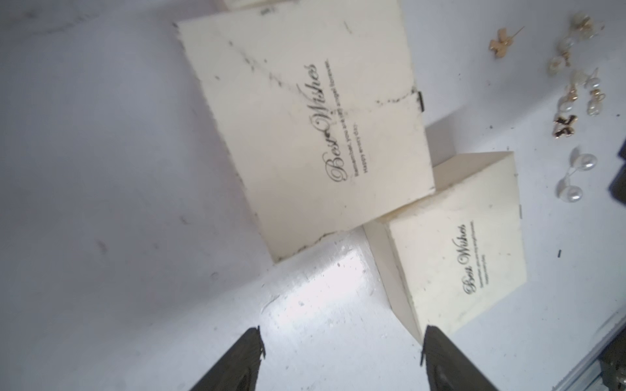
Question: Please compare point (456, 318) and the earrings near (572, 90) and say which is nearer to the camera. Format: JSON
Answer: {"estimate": "point (456, 318)"}

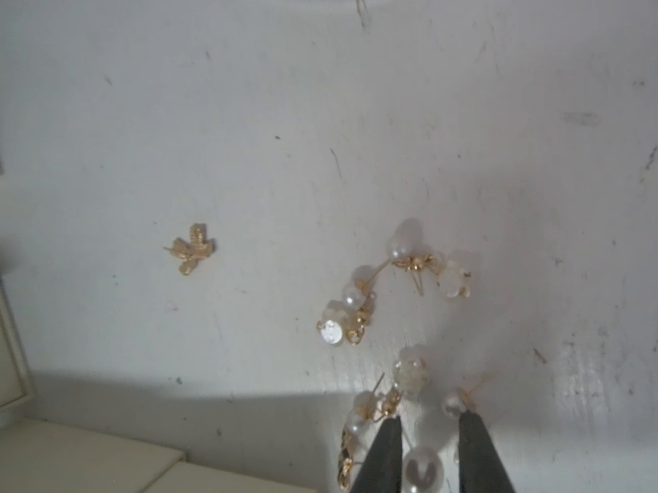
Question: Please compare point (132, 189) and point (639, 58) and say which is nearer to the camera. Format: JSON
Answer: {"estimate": "point (639, 58)"}

